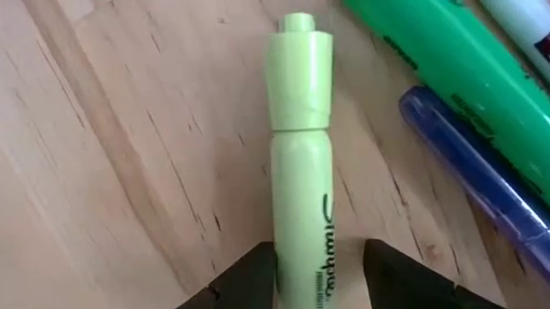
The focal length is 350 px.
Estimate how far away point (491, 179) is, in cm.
7.9
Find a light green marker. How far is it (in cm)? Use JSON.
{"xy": [299, 54], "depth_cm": 7.6}
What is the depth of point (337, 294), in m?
0.093
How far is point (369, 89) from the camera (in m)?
0.079
